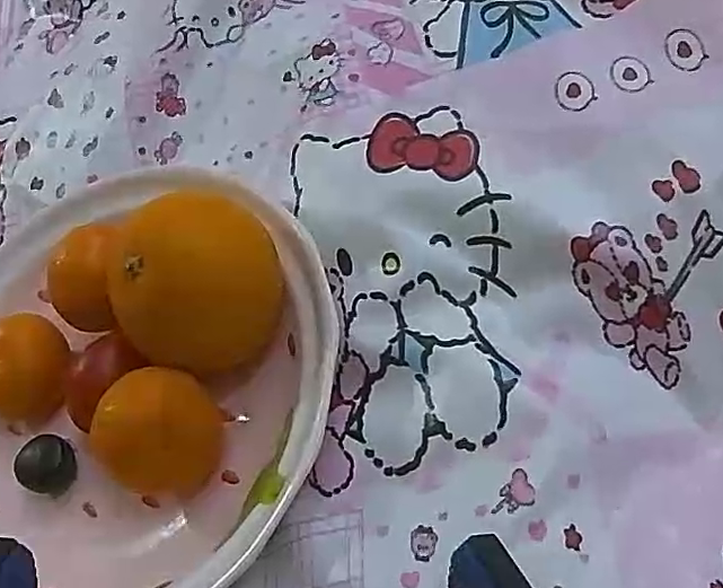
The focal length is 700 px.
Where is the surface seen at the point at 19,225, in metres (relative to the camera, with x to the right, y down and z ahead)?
(-0.167, -0.037, 0.314)

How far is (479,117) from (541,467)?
12.6cm

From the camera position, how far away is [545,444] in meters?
0.189

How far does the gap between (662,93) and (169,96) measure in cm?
22.1

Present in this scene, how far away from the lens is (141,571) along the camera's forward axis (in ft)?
0.709

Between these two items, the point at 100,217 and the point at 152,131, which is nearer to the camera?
the point at 100,217

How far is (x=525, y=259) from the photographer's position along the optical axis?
0.218 meters

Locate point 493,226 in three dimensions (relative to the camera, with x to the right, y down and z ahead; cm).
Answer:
(4.3, -2.2, 22.3)

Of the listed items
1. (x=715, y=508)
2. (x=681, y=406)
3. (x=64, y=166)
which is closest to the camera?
(x=715, y=508)

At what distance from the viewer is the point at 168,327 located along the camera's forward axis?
218 mm

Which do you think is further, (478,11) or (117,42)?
(117,42)

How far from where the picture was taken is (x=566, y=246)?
0.697 ft

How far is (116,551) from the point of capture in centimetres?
22.7

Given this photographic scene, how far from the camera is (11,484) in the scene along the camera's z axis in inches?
10.01

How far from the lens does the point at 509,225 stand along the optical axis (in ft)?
0.724

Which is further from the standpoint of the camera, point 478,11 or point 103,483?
point 478,11

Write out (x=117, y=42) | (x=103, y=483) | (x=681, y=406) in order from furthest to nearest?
(x=117, y=42) > (x=103, y=483) > (x=681, y=406)

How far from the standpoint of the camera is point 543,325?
0.693 ft

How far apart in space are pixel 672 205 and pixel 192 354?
6.41 inches

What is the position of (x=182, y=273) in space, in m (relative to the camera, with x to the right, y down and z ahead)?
(-0.056, -0.007, 0.215)

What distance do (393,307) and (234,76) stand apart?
0.152 m

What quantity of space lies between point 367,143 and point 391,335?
0.256 feet

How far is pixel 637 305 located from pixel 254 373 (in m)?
0.133
